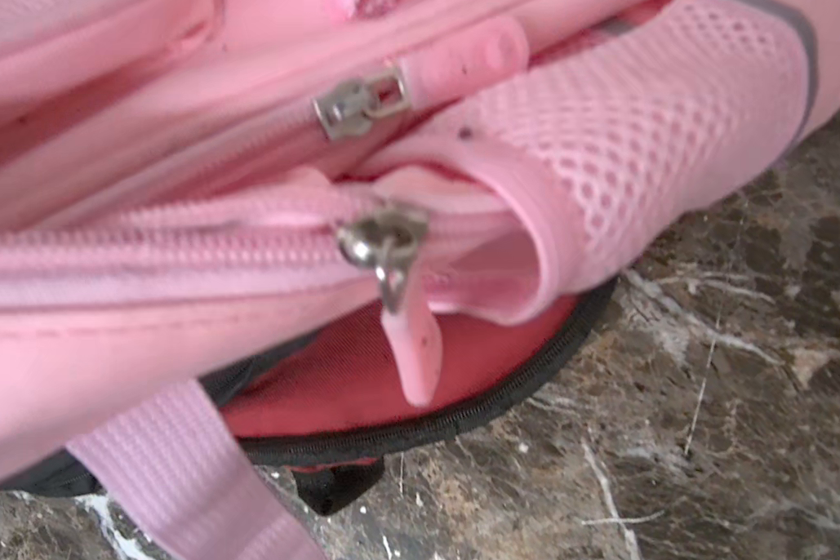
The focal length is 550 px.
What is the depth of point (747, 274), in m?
0.246
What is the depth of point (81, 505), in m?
0.325
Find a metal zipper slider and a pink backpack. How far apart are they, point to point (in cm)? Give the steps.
Metal zipper slider: at (367, 98), depth: about 11.5 cm
Pink backpack: at (57, 132), depth: about 10.7 cm
Offset in the image plane: about 6.1 cm
Depth offset = 11.5 - 10.7 = 0.8 cm
Total distance = sqrt(offset in the image plane^2 + depth offset^2) = sqrt(6.1^2 + 0.8^2) = 6.2 cm
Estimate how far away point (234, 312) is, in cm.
8.4
